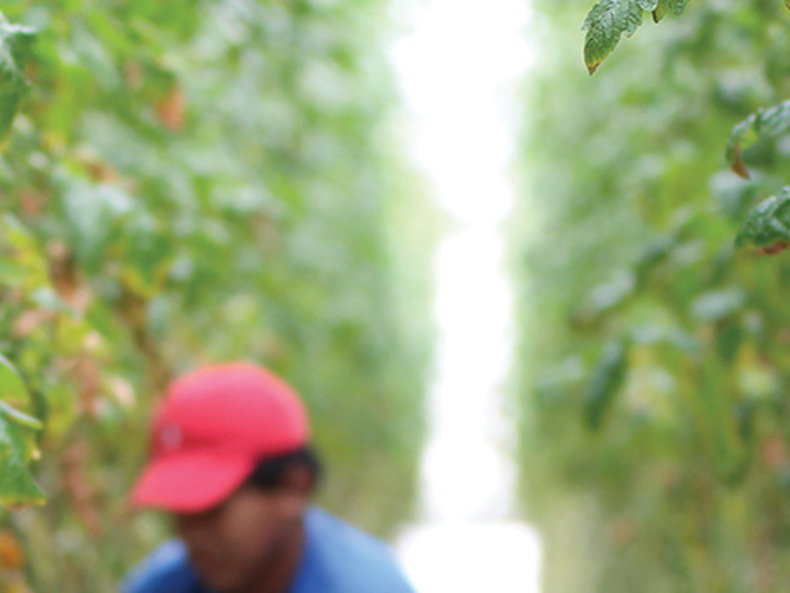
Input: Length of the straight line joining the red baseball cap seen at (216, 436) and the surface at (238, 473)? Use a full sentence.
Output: The distance from the red baseball cap seen at (216, 436) to the surface at (238, 473) is 0.06 meters.
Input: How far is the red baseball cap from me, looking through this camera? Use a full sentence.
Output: The camera sees the red baseball cap at a depth of 2.78 meters.
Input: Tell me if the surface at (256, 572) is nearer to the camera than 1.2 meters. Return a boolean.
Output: False
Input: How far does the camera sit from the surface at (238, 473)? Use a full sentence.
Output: From the viewpoint of this photo, the surface at (238, 473) is 2.76 meters away.
